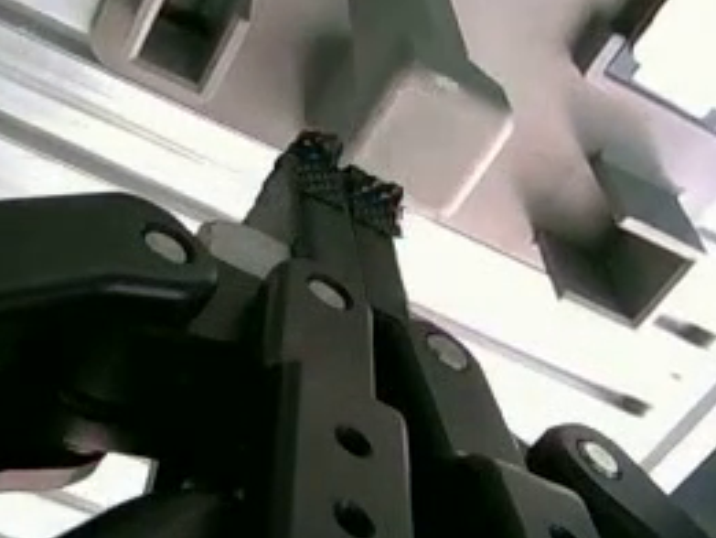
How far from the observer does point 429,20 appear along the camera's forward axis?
24.4 centimetres

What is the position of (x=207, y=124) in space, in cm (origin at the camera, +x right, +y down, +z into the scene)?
(-5.3, -5.0, 37.6)

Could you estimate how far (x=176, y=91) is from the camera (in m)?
0.36

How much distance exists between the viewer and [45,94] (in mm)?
367

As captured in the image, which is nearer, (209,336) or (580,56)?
(209,336)

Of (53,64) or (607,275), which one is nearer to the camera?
(53,64)

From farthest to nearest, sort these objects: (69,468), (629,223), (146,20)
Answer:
(629,223) > (146,20) > (69,468)

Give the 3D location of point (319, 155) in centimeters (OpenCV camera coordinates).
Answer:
(-0.6, -1.8, 17.0)

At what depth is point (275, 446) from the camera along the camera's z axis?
89 millimetres

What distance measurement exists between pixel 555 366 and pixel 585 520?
1.135 feet

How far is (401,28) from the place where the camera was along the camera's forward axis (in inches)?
9.73

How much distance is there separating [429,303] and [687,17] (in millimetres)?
140

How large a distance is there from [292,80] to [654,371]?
19.2 centimetres

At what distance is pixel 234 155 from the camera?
1.256 feet

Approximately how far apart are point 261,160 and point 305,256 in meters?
0.25

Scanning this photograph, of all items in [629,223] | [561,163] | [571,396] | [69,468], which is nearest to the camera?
[69,468]

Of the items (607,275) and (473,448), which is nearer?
(473,448)

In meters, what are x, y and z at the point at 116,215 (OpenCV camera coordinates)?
(-0.026, -0.006, 0.116)

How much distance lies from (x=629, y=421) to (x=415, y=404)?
0.36 m

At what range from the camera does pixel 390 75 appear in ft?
0.71

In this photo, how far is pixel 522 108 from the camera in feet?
1.22

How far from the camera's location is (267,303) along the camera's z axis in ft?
0.39

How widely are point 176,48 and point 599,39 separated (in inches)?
5.33
